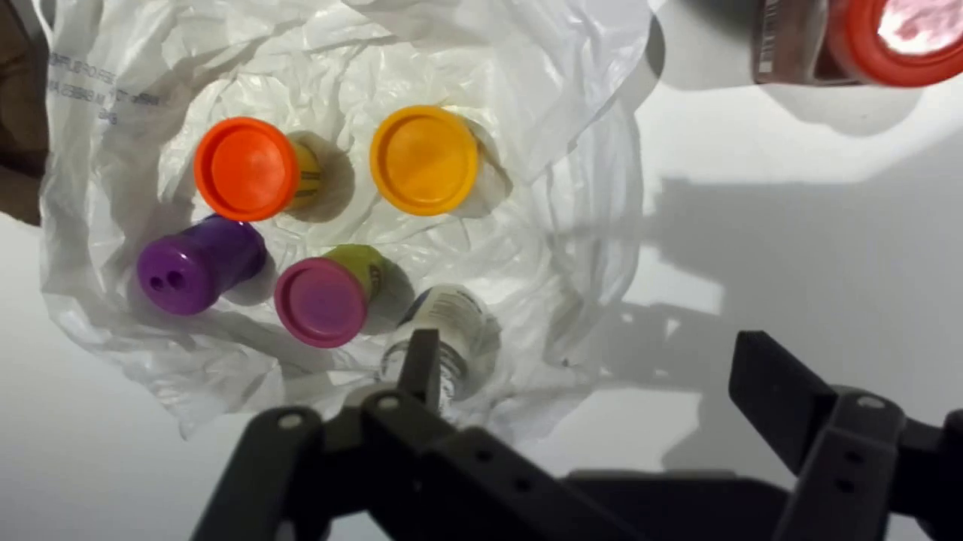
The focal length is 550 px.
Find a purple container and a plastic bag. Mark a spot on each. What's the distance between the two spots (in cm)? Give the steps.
Purple container: at (202, 260), depth ≈ 29.5 cm
Plastic bag: at (165, 66), depth ≈ 28.1 cm
Difference in the image plane ≈ 9.9 cm
Depth difference = 29.5 - 28.1 = 1.4 cm
Total distance = sqrt(difference in the image plane^2 + depth difference^2) = sqrt(9.9^2 + 1.4^2) = 10.0 cm
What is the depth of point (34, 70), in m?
0.324
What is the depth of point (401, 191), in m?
0.265
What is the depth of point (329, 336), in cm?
30.2
